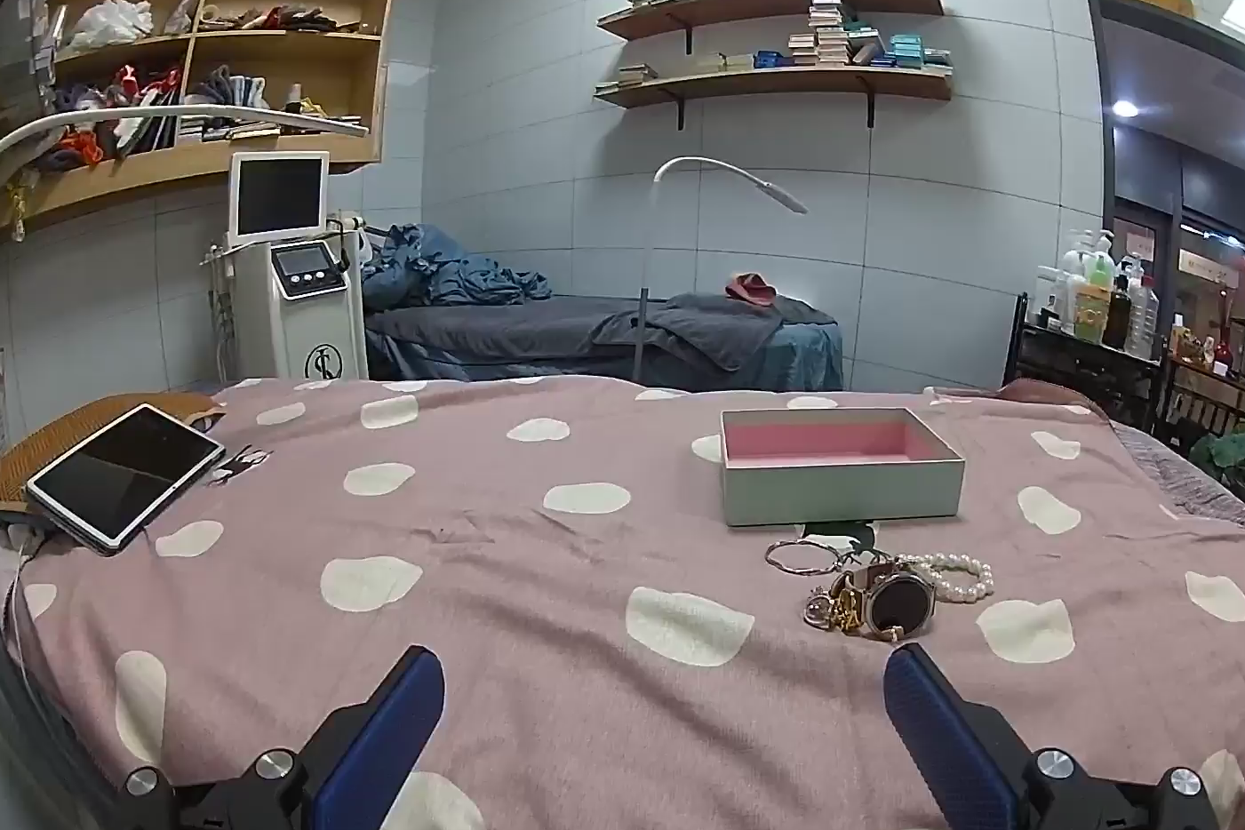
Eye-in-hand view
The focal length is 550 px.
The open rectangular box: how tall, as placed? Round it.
In this pose, the height of the open rectangular box is 0.06 m.
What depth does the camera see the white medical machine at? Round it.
The white medical machine sits 1.15 m from the camera.
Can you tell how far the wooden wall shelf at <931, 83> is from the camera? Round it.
The distance between the camera and the wooden wall shelf at <931, 83> comes out to 1.05 m.
